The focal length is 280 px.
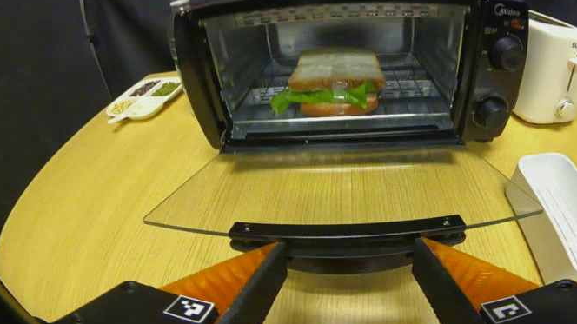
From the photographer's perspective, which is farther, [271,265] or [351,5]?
[351,5]

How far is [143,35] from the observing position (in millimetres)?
652

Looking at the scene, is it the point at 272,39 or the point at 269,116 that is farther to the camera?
the point at 272,39

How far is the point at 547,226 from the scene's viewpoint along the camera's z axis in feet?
0.44

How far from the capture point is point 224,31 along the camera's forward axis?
0.839 feet

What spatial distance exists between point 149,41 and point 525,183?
88.5 cm

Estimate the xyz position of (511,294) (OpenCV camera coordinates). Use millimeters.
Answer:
(76, 62, 68)

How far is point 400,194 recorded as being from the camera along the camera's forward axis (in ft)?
0.81

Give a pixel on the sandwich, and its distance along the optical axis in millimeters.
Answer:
(334,82), 255 millimeters

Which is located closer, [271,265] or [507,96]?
[271,265]

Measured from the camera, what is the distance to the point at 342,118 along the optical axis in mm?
263

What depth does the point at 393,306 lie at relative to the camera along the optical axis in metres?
0.17

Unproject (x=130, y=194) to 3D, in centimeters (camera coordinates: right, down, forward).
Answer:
(-20.4, 5.2, 31.2)

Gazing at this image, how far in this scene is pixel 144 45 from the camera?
0.68 meters

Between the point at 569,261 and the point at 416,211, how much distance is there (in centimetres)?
14.5

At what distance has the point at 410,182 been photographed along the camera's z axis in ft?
0.83

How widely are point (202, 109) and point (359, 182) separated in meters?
0.18

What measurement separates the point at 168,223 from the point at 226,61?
20.1 centimetres
